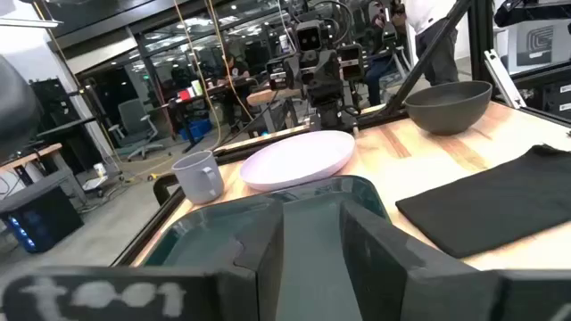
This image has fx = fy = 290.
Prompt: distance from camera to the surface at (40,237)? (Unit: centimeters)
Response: Around 281.1 cm.

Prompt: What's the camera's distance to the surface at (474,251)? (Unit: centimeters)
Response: Its depth is about 29.1 cm.

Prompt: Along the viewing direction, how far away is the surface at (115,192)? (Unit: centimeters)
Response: Around 386.2 cm.

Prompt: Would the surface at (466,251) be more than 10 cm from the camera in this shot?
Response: yes

